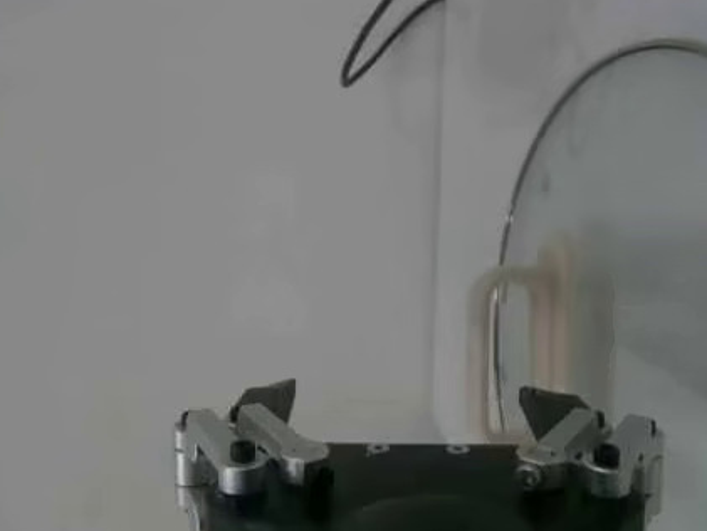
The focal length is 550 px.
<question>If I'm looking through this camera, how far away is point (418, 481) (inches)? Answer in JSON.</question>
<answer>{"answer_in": 6.0}</answer>
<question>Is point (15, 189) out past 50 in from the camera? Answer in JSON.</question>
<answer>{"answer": false}</answer>
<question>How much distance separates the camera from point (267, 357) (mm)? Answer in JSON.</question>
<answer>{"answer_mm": 608}</answer>
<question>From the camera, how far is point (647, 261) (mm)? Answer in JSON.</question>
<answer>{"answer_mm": 226}</answer>
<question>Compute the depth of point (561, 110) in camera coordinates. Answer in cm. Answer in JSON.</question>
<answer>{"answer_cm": 30.2}</answer>
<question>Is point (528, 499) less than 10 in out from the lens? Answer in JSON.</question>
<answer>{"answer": true}</answer>
